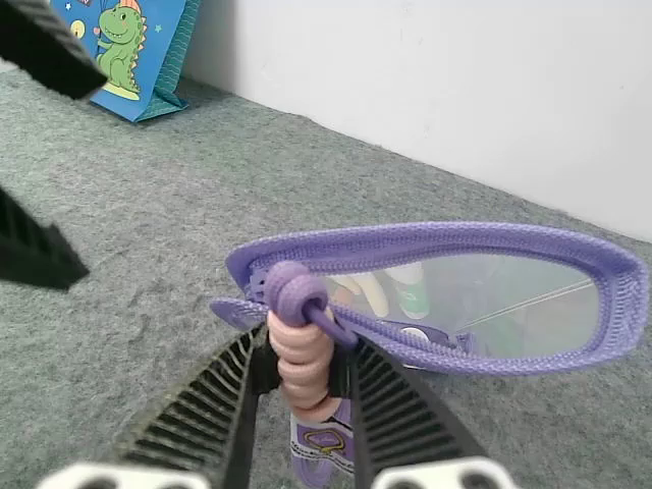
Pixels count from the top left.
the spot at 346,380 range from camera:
4.6 in
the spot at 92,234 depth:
15.4 in
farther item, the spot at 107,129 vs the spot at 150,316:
the spot at 107,129
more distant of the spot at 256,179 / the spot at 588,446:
the spot at 256,179
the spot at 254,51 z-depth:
22.4 in
